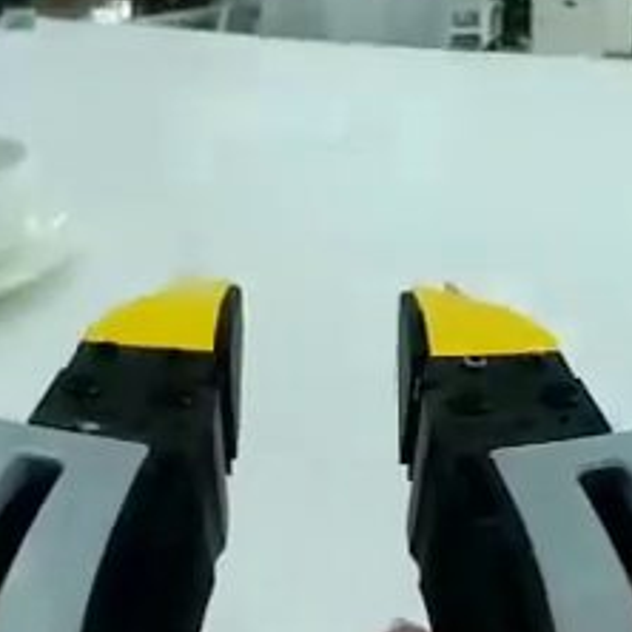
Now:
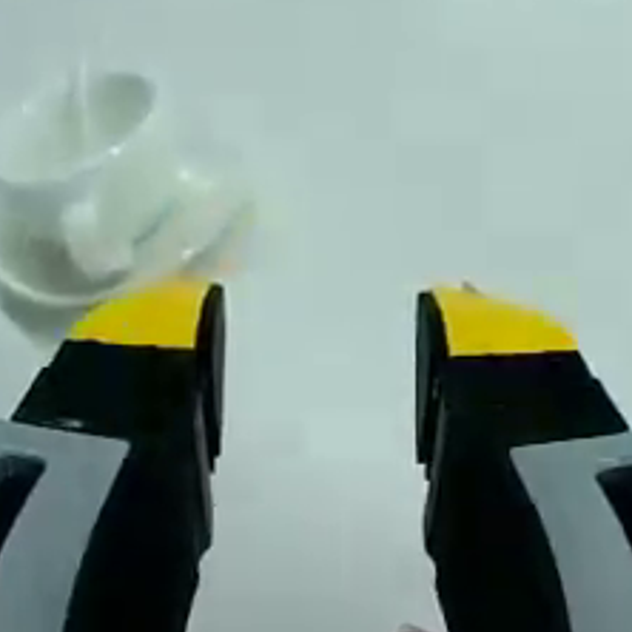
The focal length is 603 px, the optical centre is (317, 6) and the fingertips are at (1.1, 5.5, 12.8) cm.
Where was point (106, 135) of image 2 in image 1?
out of view
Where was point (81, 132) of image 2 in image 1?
out of view
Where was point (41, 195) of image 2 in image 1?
out of view
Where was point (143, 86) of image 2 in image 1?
[16, 147]
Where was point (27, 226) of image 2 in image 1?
out of view
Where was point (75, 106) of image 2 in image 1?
out of view
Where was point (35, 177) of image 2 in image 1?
out of view
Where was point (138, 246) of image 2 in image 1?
out of view
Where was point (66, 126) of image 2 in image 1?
out of view
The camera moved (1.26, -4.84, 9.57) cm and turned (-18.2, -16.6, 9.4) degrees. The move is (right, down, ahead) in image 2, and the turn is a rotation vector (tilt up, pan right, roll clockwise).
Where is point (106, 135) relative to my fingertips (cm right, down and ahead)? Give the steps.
Same point in image 1: out of view, so can't triangulate
Estimated depth ≈ 29.8 cm
Right of the camera ≈ -11.1 cm
Down from the camera ≈ 6.8 cm
From the fingertips = (right, down, depth) - fingertips = (-11.1, 6.8, 29.8) - (1.1, 5.5, 12.8) = (-12.2, 1.3, 17.0) cm
If I closed now, would that point be between the fingertips? no
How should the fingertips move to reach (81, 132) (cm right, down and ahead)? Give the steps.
Same point in image 1: out of view, so can't triangulate
Estimated depth ≈ 30.3 cm
Right of the camera ≈ -12.8 cm
Down from the camera ≈ 6.8 cm
From the fingertips = (right, down, depth) - fingertips = (-12.8, 6.8, 30.3) - (1.1, 5.5, 12.8) = (-13.9, 1.3, 17.5) cm
If I closed now, would that point be between the fingertips? no
